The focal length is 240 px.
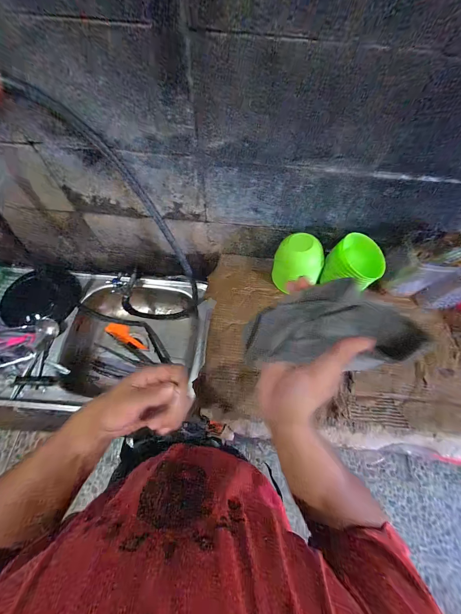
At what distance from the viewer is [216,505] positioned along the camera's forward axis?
371 mm

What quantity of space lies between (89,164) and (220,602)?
70.6 cm

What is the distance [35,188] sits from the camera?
0.50 metres

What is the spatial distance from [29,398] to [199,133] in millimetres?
729

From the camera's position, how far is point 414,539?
1138mm

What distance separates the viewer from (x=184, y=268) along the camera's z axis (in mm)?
648

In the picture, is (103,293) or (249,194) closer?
(249,194)

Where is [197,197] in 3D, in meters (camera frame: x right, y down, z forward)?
(-0.068, -0.229, 0.497)

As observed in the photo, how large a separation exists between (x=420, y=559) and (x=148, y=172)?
1884 millimetres

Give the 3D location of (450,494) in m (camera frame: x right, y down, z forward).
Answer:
(1.094, 0.936, 1.190)

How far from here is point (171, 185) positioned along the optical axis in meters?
0.48

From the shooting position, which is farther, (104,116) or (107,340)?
(107,340)

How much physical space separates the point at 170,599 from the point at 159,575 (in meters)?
0.03

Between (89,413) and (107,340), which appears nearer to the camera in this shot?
(89,413)

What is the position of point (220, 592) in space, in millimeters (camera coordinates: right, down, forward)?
(-13, 368, 308)

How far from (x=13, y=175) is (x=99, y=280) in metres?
0.35

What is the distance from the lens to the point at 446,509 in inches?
46.10

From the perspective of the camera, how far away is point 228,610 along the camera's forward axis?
297 millimetres

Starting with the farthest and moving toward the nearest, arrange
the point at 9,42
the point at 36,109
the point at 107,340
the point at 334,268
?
the point at 107,340 > the point at 334,268 > the point at 36,109 > the point at 9,42

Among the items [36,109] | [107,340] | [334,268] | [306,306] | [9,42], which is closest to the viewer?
[306,306]

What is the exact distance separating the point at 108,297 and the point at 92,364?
222mm

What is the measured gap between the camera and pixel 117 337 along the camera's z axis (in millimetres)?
787

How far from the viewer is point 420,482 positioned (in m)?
1.21
